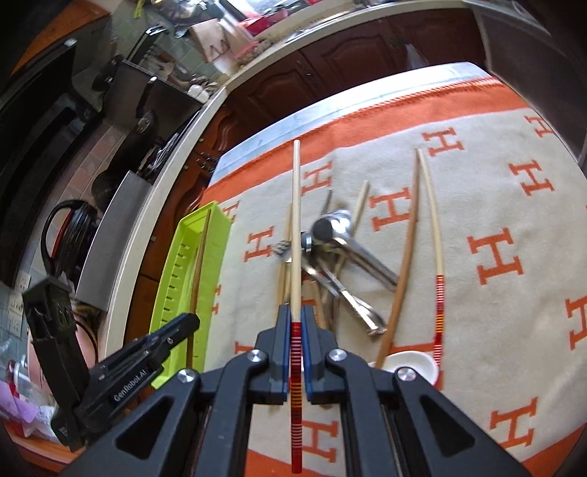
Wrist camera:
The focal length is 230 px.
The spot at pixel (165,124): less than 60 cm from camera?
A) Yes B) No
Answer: B)
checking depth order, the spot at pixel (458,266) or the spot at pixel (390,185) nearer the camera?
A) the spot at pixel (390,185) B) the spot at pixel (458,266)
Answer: B)
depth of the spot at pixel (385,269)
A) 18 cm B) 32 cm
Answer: A)
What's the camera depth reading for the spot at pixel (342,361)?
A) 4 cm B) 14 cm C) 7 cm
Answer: C)
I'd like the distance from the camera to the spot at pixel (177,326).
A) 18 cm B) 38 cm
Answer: A)
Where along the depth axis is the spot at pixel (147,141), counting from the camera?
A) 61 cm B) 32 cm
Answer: A)
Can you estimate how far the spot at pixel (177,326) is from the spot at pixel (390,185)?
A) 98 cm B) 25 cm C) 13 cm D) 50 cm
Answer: B)
